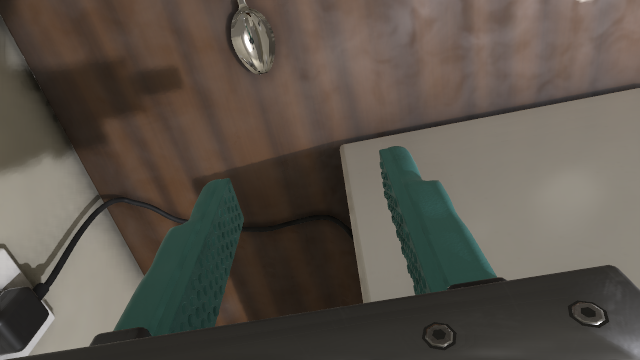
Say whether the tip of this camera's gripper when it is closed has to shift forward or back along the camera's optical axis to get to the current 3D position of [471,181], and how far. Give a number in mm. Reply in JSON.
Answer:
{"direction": "forward", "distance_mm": 154}

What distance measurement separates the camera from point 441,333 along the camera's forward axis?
56 millimetres

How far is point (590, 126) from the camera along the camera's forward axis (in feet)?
1.13

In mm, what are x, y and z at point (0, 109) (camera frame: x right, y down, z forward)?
(-286, -63, 351)

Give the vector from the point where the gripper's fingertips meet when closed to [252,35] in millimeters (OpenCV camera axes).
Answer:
(-60, -140, 222)

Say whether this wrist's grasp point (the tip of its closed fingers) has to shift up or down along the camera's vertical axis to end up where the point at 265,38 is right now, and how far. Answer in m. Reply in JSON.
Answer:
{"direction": "up", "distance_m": 0.137}

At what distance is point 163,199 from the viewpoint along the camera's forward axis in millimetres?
463

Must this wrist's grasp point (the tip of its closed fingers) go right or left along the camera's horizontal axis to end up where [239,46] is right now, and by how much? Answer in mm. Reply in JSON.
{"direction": "left", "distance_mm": 72}

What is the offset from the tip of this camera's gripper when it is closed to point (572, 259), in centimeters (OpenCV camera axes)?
(14.6, 4.2, 6.7)

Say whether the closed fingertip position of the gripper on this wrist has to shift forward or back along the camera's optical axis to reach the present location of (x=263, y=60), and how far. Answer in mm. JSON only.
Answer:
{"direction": "forward", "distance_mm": 230}

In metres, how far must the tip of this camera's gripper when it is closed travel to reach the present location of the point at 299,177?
0.30

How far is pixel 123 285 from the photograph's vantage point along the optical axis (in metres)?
0.48

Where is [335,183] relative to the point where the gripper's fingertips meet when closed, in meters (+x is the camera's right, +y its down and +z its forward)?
(0.022, 0.002, 0.304)

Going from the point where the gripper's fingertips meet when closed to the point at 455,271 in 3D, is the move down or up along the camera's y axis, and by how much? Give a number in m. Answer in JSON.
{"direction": "down", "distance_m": 0.017}

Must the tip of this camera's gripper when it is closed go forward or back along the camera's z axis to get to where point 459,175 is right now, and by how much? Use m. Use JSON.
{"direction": "forward", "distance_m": 0.165}

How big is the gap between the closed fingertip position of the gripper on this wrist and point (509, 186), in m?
0.20

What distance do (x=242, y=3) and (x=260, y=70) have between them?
0.06 meters

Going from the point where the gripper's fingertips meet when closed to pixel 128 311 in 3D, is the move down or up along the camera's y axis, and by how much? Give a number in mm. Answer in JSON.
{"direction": "down", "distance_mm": 29}

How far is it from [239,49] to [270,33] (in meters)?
0.03

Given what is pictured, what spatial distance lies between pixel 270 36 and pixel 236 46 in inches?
1.32
